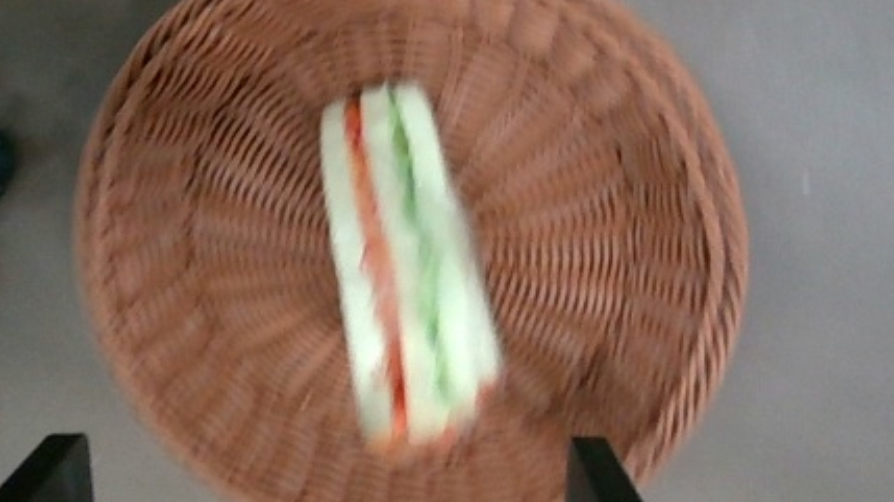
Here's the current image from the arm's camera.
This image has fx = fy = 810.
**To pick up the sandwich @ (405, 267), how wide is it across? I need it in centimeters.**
6 cm

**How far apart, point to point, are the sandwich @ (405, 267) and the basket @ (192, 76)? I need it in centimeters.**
13 cm

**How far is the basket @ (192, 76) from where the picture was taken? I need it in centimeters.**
36 cm

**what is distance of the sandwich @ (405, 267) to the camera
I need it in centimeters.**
31 cm

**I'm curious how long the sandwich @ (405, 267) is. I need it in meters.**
0.15 m

